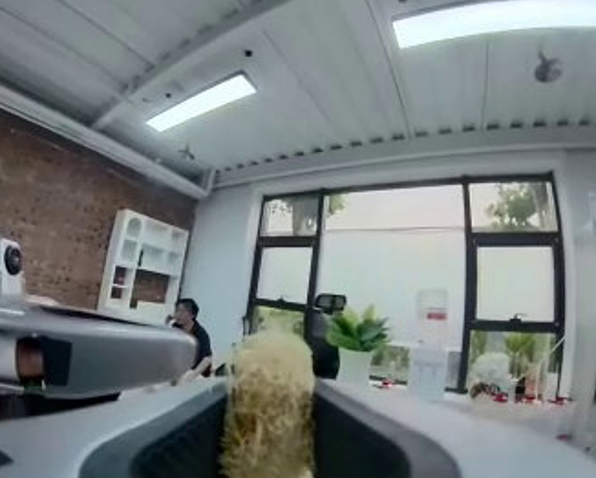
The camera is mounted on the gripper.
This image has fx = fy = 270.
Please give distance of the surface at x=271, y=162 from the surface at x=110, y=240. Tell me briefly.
Best guess: 2.28 metres.
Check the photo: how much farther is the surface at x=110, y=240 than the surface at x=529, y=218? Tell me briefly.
Approximately 0.56 metres.
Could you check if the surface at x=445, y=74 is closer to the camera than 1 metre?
no
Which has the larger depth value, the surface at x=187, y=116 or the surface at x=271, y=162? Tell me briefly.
Looks like the surface at x=271, y=162.
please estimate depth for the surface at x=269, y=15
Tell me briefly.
1.39 metres from the camera.
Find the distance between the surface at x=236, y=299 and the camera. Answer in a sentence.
It's 3.43 metres away.
